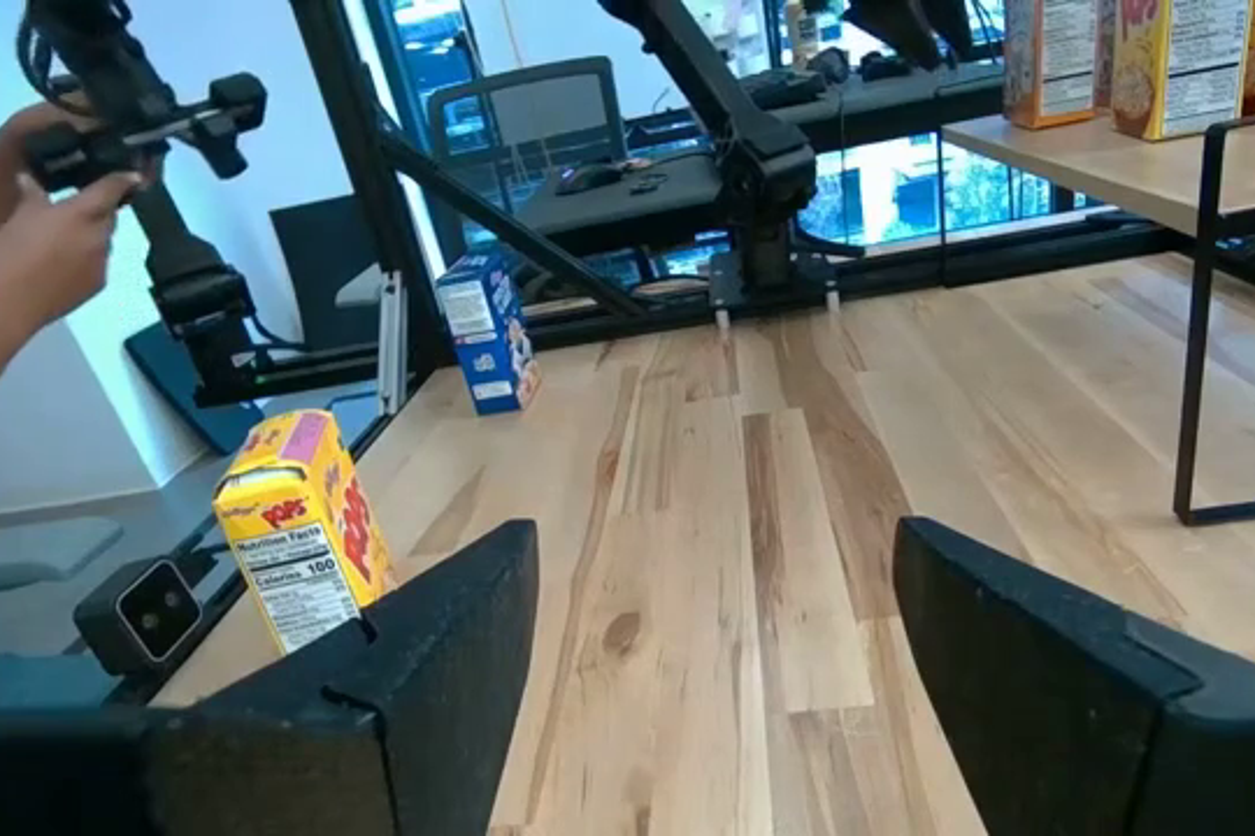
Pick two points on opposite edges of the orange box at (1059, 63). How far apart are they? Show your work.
Actual size ≈ 6.0 cm
Endpoints: (1007, 63), (1095, 63)
Size in the image = 1095 - 1007 = 88 px
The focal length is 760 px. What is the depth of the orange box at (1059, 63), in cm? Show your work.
Depth = focal length · actual size / size in the image = 760 · 6.0 / 88 = 51.8 cm
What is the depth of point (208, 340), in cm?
80.8
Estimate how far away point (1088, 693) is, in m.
0.07
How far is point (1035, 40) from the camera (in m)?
0.52
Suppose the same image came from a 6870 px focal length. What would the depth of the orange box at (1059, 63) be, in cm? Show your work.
Depth = focal length · actual size / size in the image = 6870 · 6.0 / 88 = 468.4 cm
